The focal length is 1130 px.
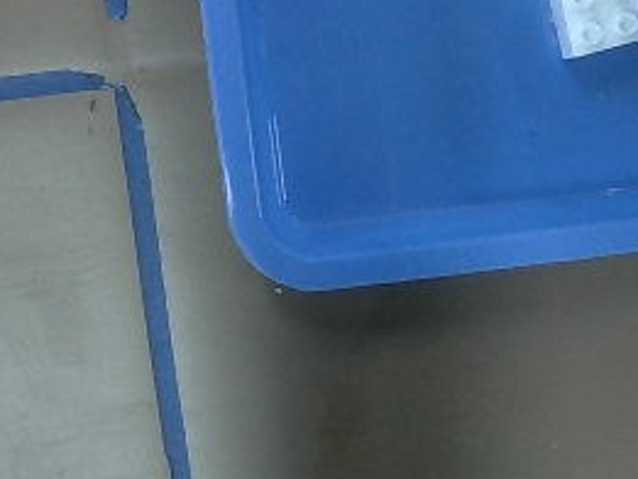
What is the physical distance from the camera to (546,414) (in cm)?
51.9

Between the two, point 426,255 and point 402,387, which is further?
point 402,387

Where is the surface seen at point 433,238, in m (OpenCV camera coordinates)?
(0.050, -0.001, 0.487)

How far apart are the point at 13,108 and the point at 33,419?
0.137 m

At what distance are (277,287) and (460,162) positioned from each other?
99 mm

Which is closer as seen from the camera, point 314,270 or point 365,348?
point 314,270

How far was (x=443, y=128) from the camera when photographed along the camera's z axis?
500 millimetres

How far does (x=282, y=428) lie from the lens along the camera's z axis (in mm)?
513

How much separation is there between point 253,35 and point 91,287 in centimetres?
13.1

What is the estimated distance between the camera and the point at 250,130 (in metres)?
0.466

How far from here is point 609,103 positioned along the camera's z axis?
50.3 centimetres

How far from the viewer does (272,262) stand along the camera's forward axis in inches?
18.66

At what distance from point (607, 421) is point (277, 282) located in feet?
0.545

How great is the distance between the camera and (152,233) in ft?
1.635

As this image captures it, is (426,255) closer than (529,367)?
Yes

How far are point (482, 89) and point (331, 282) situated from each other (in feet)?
0.360

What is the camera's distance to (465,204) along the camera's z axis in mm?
506

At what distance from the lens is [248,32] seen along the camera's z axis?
47.2 cm

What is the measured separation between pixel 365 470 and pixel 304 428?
0.034 metres

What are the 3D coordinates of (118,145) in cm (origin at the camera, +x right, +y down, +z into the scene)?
(-8.7, -4.1, 49.3)

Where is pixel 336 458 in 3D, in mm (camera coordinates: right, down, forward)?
(8, 100, 516)
